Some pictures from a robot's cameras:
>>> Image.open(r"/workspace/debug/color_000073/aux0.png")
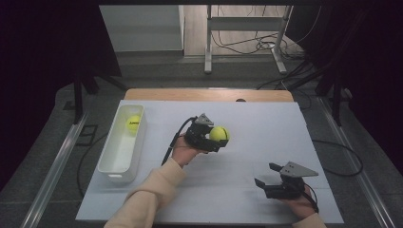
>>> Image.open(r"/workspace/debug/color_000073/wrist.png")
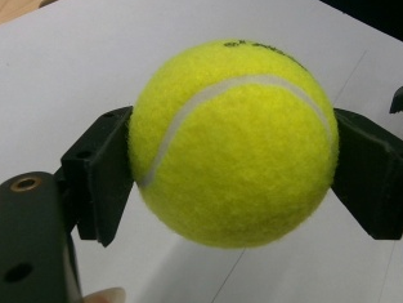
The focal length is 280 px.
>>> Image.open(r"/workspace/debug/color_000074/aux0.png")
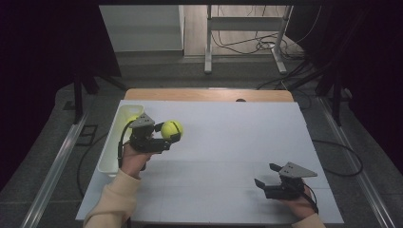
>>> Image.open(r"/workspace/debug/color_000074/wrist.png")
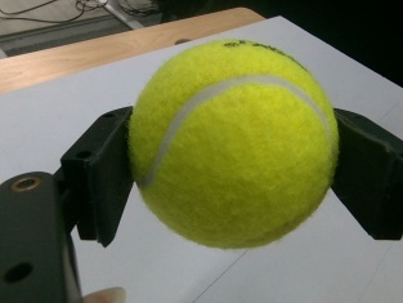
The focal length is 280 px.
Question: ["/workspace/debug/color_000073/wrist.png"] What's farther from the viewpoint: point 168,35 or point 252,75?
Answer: point 168,35

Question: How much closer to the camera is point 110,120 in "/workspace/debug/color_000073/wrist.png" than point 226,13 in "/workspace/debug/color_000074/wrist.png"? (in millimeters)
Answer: 533 mm

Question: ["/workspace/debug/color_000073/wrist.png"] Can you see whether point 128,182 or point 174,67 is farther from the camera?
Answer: point 128,182

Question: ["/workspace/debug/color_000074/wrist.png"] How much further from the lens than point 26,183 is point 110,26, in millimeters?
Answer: 1805 mm

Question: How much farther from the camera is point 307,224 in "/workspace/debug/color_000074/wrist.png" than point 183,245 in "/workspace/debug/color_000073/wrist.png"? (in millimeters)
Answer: 86 mm

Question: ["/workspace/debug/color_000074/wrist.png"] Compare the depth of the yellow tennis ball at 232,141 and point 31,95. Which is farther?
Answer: point 31,95

